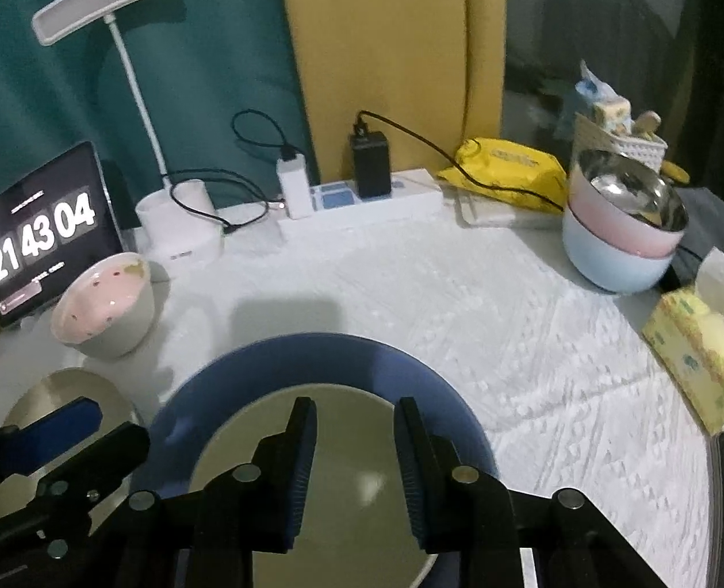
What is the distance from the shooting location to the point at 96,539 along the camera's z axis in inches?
1.78

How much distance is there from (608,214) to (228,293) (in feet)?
1.128

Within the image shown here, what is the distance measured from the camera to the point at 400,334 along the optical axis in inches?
10.94

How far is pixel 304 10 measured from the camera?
0.858 feet

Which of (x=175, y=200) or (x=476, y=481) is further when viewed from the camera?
(x=175, y=200)

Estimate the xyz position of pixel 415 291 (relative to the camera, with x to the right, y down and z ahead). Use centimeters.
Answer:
(4.7, -0.2, 31.0)

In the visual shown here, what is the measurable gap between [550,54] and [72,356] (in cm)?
80.4

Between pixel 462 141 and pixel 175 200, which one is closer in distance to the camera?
pixel 175 200

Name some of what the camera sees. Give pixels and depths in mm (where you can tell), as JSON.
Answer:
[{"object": "wide blue plate", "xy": [325, 355], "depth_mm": 179}, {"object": "tissue pack", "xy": [704, 364]}, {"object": "cream bowl", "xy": [342, 582]}]

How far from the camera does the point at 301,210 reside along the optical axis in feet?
1.185

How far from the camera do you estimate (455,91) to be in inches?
13.41

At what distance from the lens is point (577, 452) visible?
187 mm

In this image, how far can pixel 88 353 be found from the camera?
247 millimetres

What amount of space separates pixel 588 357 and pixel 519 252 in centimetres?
13.4

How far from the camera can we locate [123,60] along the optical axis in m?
0.238

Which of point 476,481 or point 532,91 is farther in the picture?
point 532,91

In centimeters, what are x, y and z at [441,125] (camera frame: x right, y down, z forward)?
(9.3, -19.9, 37.5)

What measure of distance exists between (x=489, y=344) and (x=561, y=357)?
0.061 metres
